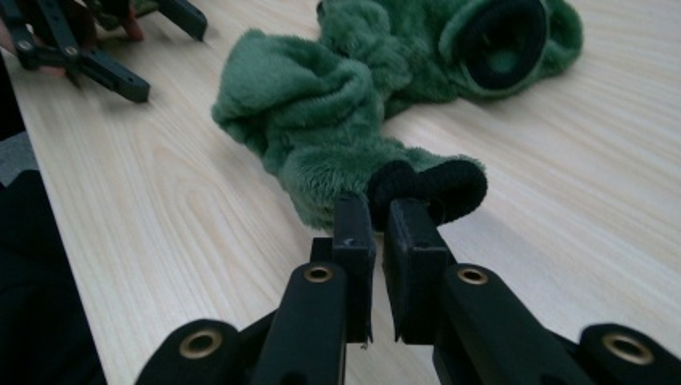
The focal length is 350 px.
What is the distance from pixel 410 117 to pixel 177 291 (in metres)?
0.161

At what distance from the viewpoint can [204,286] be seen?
0.169m

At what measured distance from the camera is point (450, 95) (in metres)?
0.213

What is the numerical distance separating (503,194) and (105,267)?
8.29 inches

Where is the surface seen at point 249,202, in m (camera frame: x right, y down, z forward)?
(-0.050, 0.005, 0.195)

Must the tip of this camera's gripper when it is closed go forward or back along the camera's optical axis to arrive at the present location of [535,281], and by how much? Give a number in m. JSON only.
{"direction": "forward", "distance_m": 0.037}

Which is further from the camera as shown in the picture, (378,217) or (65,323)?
(65,323)

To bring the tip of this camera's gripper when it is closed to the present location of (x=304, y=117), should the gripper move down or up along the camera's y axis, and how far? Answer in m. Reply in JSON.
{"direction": "up", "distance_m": 0.046}

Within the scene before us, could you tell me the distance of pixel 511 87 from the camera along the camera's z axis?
18.3cm

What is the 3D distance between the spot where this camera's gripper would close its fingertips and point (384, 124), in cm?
11.5

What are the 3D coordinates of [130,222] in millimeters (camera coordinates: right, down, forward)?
(-119, 16, 199)

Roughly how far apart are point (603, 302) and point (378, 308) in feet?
0.299

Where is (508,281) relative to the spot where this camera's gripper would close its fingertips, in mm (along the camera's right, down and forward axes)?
(64, 30, 38)

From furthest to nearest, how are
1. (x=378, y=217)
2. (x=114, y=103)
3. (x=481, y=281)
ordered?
1. (x=114, y=103)
2. (x=378, y=217)
3. (x=481, y=281)

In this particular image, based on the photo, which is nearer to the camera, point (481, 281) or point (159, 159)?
point (481, 281)

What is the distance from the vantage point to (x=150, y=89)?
0.814 ft

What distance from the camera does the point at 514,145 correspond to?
19.1 cm

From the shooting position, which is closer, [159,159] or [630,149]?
[630,149]

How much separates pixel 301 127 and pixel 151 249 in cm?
10.4

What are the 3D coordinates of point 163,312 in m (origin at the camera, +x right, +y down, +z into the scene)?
(-0.084, 0.056, 0.165)

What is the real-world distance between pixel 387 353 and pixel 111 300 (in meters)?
0.137

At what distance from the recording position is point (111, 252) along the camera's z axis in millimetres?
189

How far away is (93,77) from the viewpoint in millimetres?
239

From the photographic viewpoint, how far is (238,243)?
181 millimetres

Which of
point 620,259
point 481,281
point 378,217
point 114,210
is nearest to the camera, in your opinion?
point 481,281

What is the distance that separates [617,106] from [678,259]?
0.093m

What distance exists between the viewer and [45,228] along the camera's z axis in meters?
0.288
